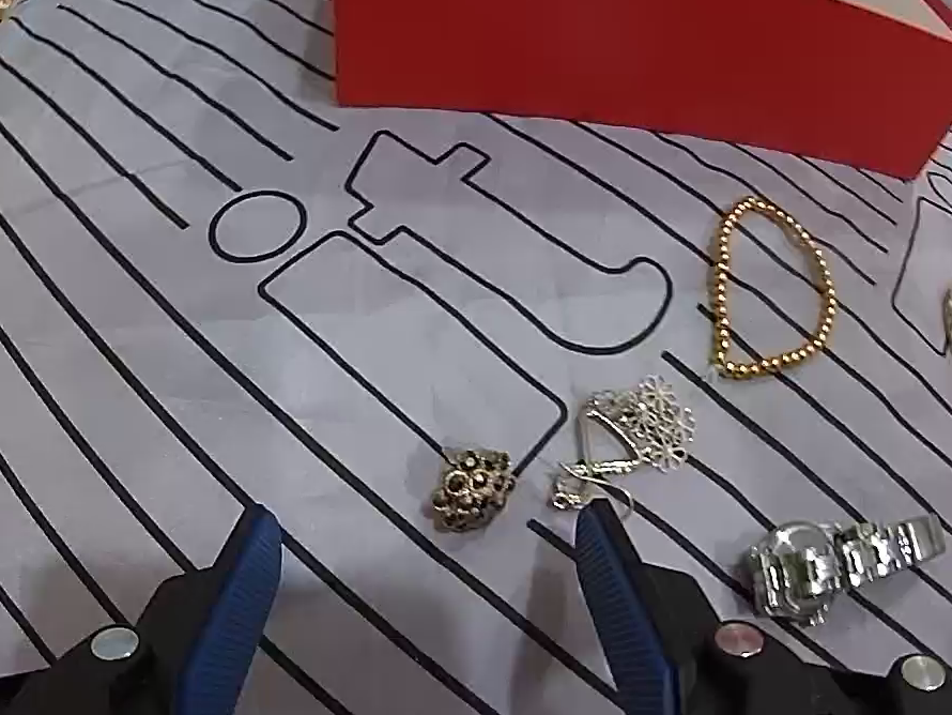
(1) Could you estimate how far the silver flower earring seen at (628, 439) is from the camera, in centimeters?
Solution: Its depth is about 14.5 cm.
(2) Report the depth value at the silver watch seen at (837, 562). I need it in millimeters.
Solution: The camera is 119 mm from the silver watch seen at (837, 562).
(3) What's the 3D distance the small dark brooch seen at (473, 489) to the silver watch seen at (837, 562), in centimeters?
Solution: I'd say 8.5 cm.
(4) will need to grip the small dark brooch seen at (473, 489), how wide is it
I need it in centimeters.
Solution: It's about 1.4 cm across.
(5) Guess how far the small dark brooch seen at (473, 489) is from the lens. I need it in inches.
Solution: It's about 5.0 in away.
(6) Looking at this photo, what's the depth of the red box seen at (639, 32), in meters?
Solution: About 0.166 m from the camera.
